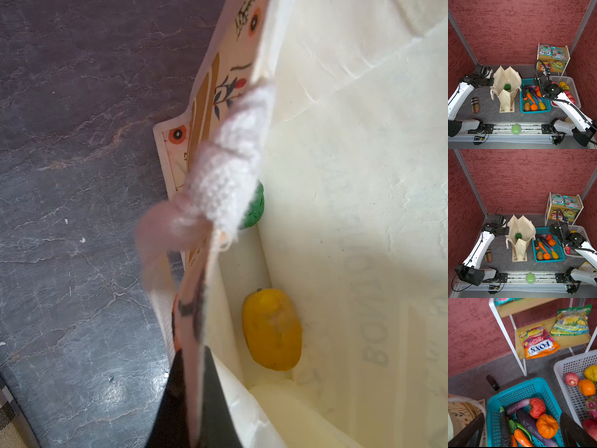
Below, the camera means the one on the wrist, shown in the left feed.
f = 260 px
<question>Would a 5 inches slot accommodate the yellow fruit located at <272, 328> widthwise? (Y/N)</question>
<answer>Y.</answer>
